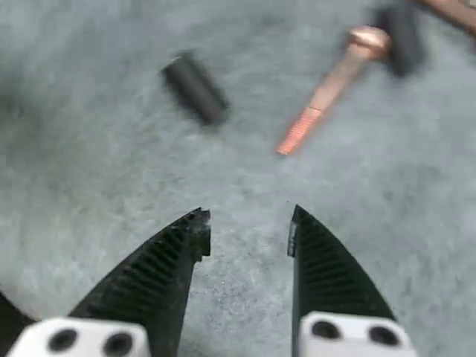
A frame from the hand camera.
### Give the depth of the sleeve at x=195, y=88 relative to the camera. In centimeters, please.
16.8 cm or so.

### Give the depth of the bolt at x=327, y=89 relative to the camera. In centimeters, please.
17.3 cm or so.

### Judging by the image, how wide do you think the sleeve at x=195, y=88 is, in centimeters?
Close to 2.1 cm.

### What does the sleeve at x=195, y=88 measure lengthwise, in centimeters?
That's around 3.9 cm.

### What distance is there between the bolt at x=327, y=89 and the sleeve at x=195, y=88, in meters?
roughly 0.068 m

